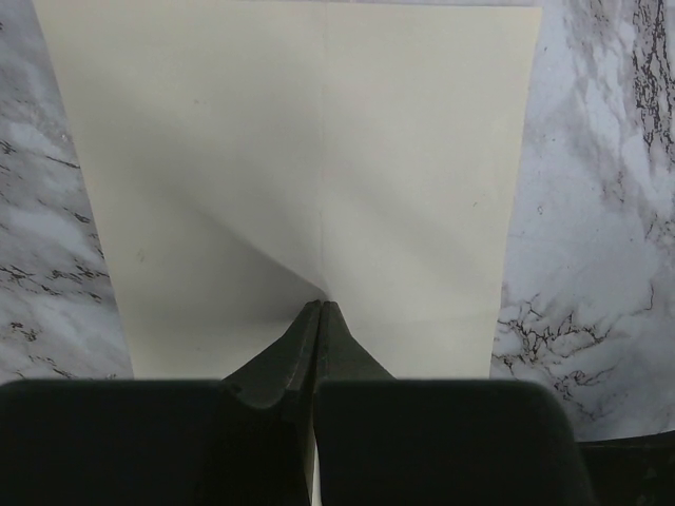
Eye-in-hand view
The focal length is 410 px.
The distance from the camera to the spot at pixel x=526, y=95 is 141 mm.
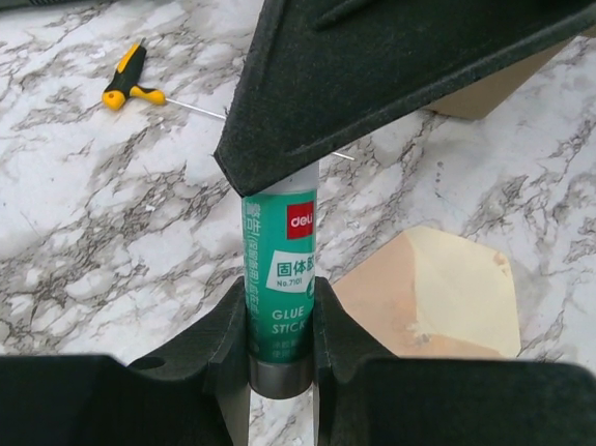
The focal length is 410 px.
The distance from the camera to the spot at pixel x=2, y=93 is 398 mm.
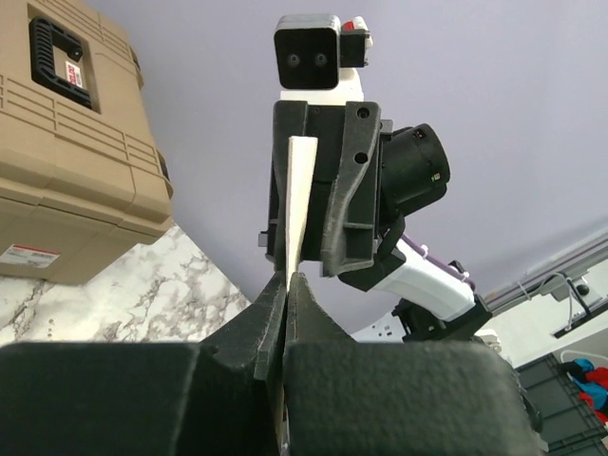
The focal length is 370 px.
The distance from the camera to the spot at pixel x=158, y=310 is 657 mm.
